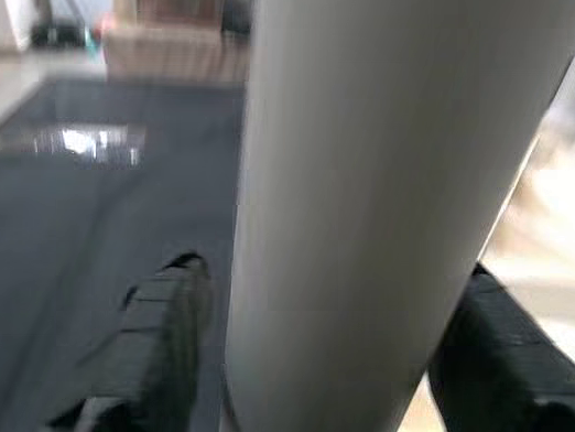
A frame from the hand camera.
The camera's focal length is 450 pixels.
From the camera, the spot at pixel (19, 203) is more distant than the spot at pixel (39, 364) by 11 cm.
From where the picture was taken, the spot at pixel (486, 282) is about 8 cm away.
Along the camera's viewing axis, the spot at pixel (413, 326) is 6 cm out.
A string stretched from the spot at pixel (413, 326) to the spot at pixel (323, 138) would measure 3 cm.
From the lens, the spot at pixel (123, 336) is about 7 cm away.
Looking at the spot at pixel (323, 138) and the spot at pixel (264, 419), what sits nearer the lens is the spot at pixel (323, 138).
